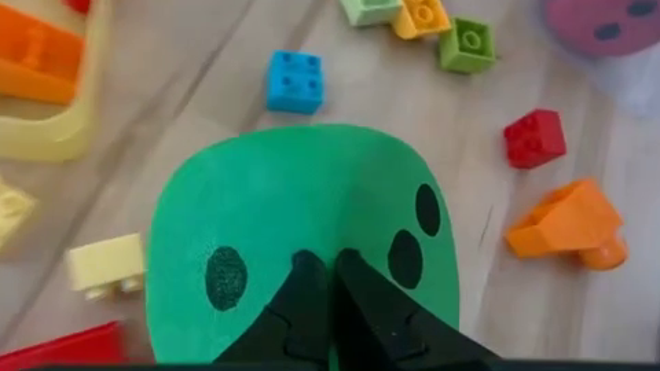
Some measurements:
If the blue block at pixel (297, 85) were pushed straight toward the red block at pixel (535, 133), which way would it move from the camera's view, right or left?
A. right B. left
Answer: A
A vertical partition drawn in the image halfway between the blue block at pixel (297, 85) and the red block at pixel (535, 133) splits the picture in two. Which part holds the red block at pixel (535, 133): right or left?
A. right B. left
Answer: A
